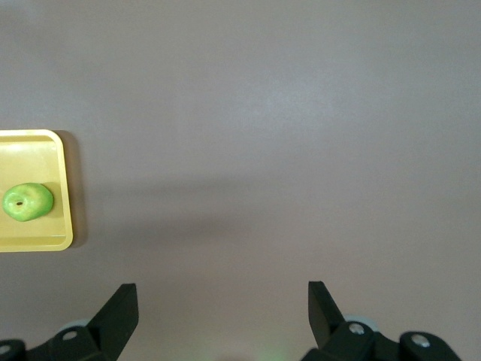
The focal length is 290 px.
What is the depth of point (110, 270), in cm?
66.9
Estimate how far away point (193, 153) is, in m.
0.63
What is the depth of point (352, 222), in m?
0.64
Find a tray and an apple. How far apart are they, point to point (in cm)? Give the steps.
Tray: at (32, 157), depth ≈ 62.9 cm
Apple: at (27, 201), depth ≈ 57.6 cm
Difference in the image plane ≈ 9.6 cm
Depth difference = 62.9 - 57.6 = 5.3 cm
Distance = √(difference in the image plane² + depth difference²) = √(9.6² + 5.3²) = 11.0 cm
